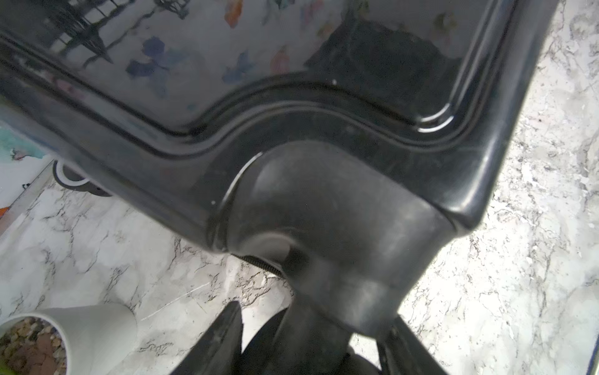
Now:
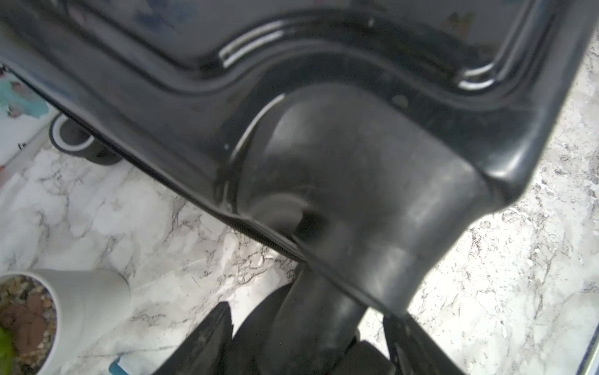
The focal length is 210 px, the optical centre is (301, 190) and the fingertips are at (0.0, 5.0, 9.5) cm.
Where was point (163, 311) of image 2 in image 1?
[170, 339]
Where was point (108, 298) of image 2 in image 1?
[115, 331]
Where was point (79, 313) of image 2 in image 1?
[87, 350]
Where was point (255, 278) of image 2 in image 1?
[259, 298]
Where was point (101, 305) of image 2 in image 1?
[109, 339]
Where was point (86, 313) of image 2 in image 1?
[94, 349]
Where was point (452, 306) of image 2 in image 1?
[457, 310]
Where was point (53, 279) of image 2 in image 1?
[61, 317]
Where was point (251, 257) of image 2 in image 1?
[254, 277]
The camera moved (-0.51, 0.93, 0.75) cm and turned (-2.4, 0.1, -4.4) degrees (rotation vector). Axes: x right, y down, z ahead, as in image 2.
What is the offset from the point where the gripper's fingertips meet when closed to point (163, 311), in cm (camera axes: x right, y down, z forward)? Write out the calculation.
In image 1: (170, 339)
Lens distortion: small
Without the rotation = (170, 339) rotated by (2.4, -0.1, 4.4) degrees = (163, 316)
Shift in y = 316 − 311 = 5 px, too small to triangulate
Depth ≈ 25.1 cm
Right of the camera ≈ -16.5 cm
Down from the camera ≈ 13.6 cm
From the fingertips = (right, down, depth) − fingertips = (-16.5, 13.6, 25.1) − (0.0, 5.0, 9.5) = (-16.5, 8.6, 15.6) cm
Would the fingertips close on that exact spot? no
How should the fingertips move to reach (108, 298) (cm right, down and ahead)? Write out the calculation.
In image 1: (115, 331)
Lens distortion: small
Without the rotation = (115, 331) rotated by (2.4, -0.1, 4.4) degrees = (109, 305)
Shift in y = 305 − 298 = 7 px, too small to triangulate
Depth ≈ 21.9 cm
Right of the camera ≈ -20.3 cm
Down from the camera ≈ 10.6 cm
From the fingertips = (right, down, depth) − fingertips = (-20.3, 10.6, 21.9) − (0.0, 5.0, 9.5) = (-20.3, 5.6, 12.4) cm
Would the fingertips close on that exact spot? no
